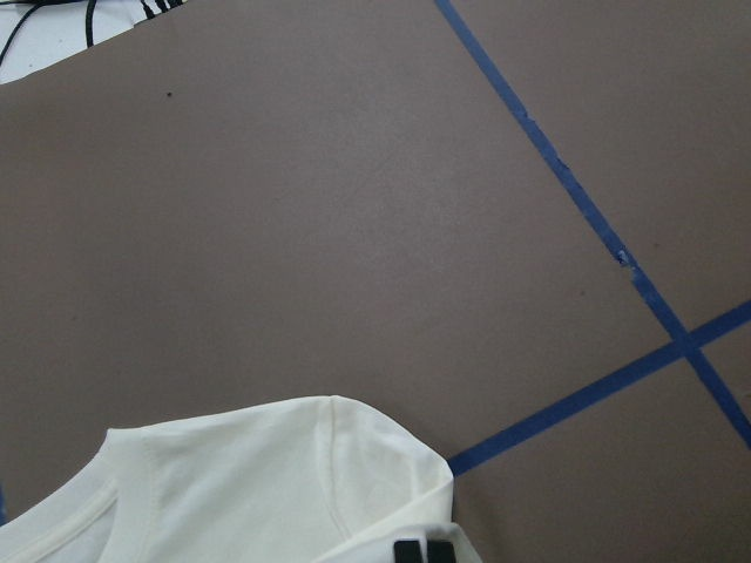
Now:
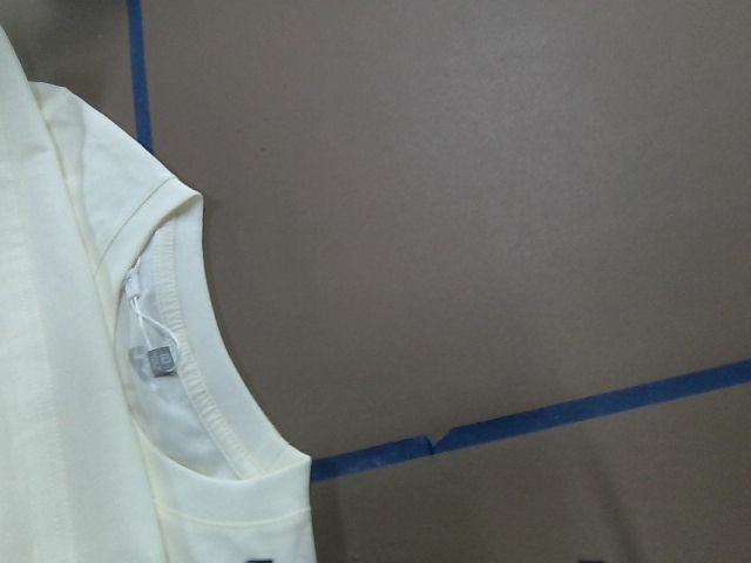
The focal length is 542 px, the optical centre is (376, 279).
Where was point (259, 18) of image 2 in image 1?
[57, 192]
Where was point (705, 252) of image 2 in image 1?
[459, 342]
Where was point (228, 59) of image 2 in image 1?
[31, 236]
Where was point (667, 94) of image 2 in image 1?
[412, 209]
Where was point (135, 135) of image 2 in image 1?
out of view
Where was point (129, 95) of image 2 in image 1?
out of view
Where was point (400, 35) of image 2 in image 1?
[186, 190]
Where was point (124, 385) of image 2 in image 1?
out of view
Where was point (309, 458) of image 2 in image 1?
out of view
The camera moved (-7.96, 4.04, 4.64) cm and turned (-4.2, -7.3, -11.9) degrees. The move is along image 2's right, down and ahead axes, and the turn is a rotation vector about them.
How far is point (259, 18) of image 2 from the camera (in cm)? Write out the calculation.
Match in image 1: (57, 192)
Lens distortion: small
Without the rotation = (57, 192) rotated by (4.2, 7.3, 11.9) degrees = (166, 103)
Parallax in x = 166 - 259 = -93 px
Pixels from centre = 166 - 376 = -210 px
Depth = (focal length · move right - pixels from centre · move ahead) / parallax = (542 · (-7.96) - (-210) · 4.64) / (-93) = (-4314.32 - (-974.4)) / (-93) = -3339.92 / (-93) = 35.9 cm
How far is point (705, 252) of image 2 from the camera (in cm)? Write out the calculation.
Match in image 1: (459, 342)
Lens distortion: small
Without the rotation = (459, 342) rotated by (4.2, 7.3, 11.9) degrees = (519, 327)
Parallax in x = 519 - 705 = -186 px
Pixels from centre = 519 - 376 = 143 px
Depth = (focal length · move right - pixels from centre · move ahead) / parallax = (542 · (-7.96) - 143 · 4.64) / (-186) = (-4314.32 - 663.52) / (-186) = -4977.84 / (-186) = 26.8 cm
